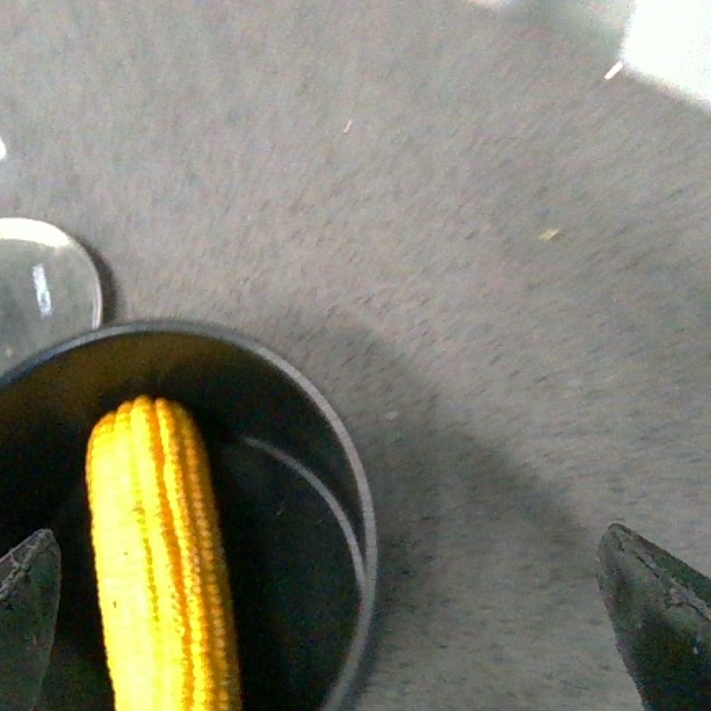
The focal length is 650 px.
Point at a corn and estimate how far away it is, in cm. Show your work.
Pixel: (167, 590)
Endpoints: (98, 602), (229, 585)
Size in the image = sqrt((229 - 98)^2 + (602 - 585)^2) = 132 px
Real size ≈ 4.9 cm
Depth = focal length * real size / size in the image = 650 * 4.9 / 132 = 24.1 cm
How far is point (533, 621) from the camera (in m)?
0.257
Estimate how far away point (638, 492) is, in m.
0.274
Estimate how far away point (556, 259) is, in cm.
33.8
